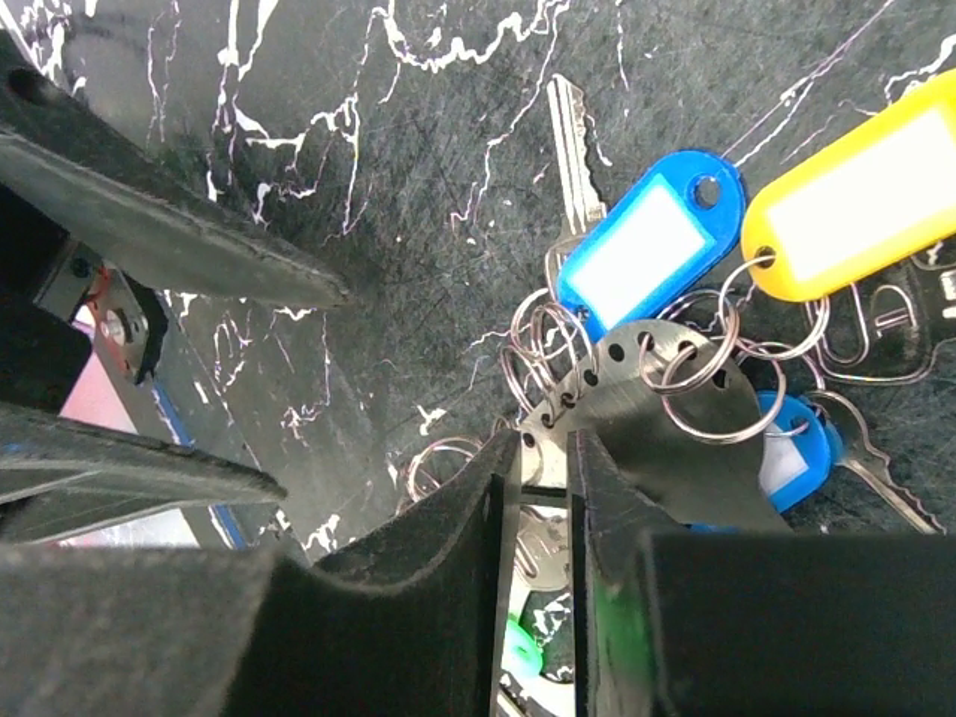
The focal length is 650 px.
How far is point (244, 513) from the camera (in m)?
0.324
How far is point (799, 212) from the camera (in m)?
0.109
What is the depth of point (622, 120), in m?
0.129
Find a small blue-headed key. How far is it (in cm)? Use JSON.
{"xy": [668, 232], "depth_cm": 12.5}
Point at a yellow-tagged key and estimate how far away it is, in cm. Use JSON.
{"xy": [910, 179], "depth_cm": 9.7}
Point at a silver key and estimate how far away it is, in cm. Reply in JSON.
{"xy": [865, 462], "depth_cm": 11.8}
